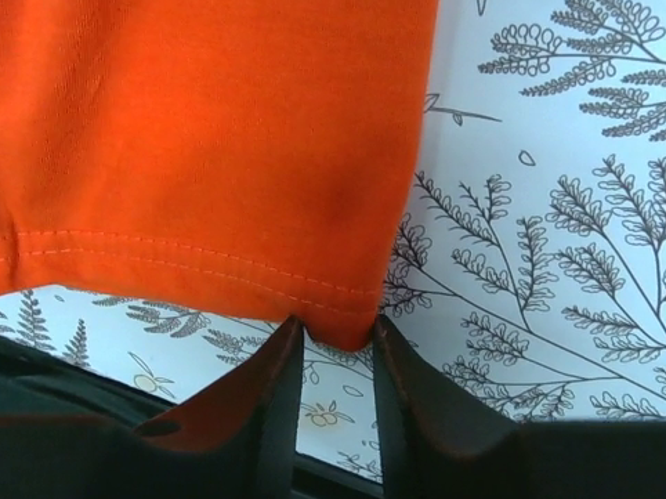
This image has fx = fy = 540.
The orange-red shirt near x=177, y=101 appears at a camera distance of 12.9 cm.
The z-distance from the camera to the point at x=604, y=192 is 11.8 cm.
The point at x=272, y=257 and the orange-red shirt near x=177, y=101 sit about 4.5 cm from each other.
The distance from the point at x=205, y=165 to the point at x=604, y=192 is 9.3 cm.
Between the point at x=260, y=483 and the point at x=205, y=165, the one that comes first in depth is the point at x=260, y=483.
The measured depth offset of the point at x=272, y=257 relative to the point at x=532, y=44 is 3.6 cm.
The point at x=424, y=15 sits 10.8 cm from the camera.
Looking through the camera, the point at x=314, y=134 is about 12.5 cm away.
